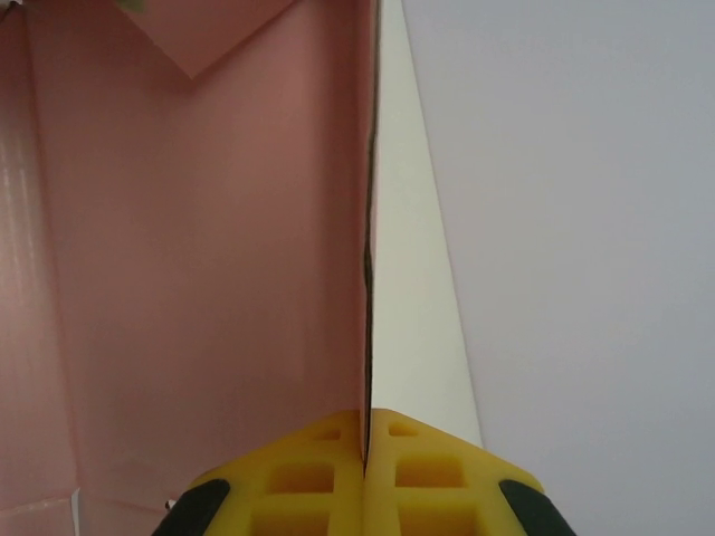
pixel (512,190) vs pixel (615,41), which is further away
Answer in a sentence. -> Comparing how far pixel (512,190) and pixel (615,41) are from the camera, the farther is pixel (512,190).
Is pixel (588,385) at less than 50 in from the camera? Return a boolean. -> True
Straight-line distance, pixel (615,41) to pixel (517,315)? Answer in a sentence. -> The direct distance between pixel (615,41) and pixel (517,315) works out to 11.8 in.
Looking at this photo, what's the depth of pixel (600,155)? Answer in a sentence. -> Relative to the camera, pixel (600,155) sits at a depth of 17.2 in.
